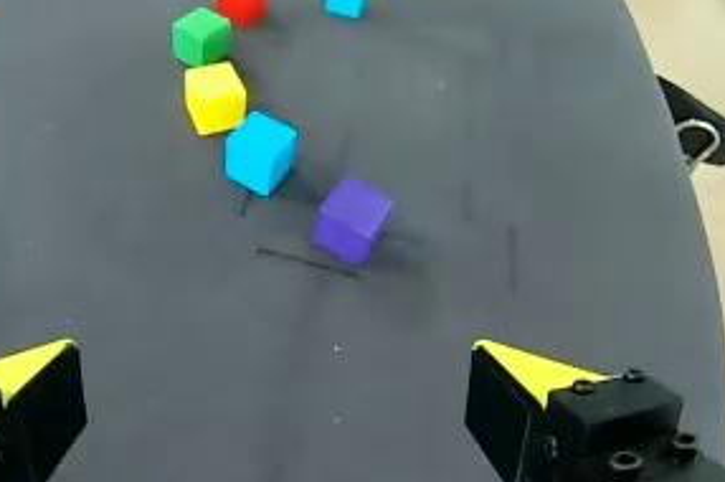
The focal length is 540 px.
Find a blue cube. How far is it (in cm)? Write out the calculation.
Position in the image: (259, 156)
Edges: (243, 186), (275, 121)
Size in pixels = √((275 − 243)² + (186 − 121)²) = 72 px
Actual size ≈ 4.2 cm
Distance from the camera = focal length × actual size ÷ size in pixels = 540 × 4.2 ÷ 72 = 31.5 cm
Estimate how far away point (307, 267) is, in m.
0.280
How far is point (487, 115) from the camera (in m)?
0.374
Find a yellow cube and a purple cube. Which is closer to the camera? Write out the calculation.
Yellow cube: at (214, 92), depth ≈ 31.8 cm
Purple cube: at (356, 211), depth ≈ 27.0 cm
Depths: 27.0 < 31.8
Closer to the camera: purple cube
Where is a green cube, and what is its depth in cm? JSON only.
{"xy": [204, 34], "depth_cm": 35.9}
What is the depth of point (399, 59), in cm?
40.6
